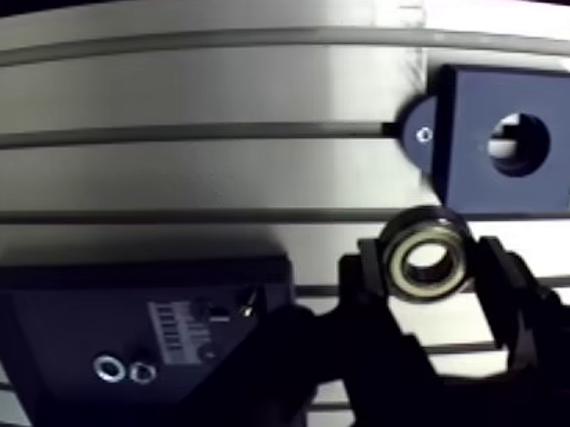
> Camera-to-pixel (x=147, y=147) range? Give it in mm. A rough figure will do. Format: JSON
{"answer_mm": 287}
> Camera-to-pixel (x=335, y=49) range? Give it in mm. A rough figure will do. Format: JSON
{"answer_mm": 261}
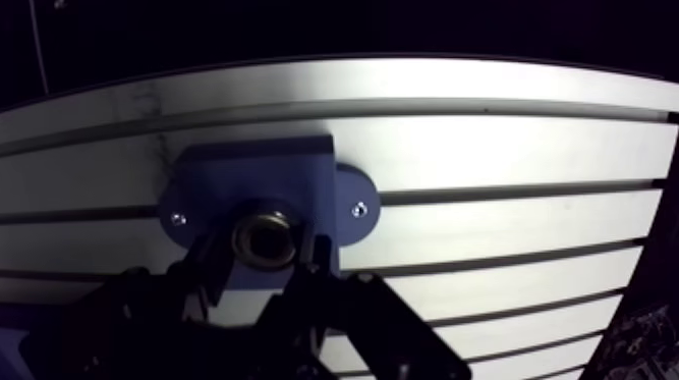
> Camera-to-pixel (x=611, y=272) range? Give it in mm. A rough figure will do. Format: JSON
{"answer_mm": 246}
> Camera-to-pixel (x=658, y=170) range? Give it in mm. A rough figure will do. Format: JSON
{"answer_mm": 207}
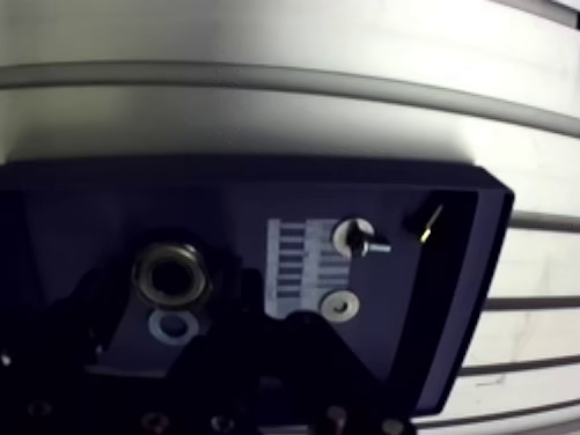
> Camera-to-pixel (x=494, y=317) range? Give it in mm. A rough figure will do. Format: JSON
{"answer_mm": 223}
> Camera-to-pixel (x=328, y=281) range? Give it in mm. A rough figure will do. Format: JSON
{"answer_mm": 191}
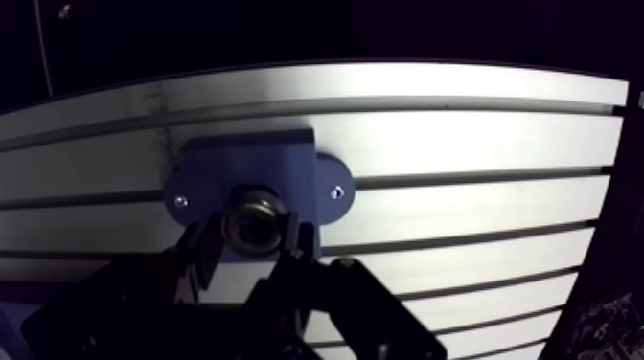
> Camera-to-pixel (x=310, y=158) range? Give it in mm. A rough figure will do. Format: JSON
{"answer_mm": 193}
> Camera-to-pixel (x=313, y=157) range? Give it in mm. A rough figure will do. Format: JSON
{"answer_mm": 193}
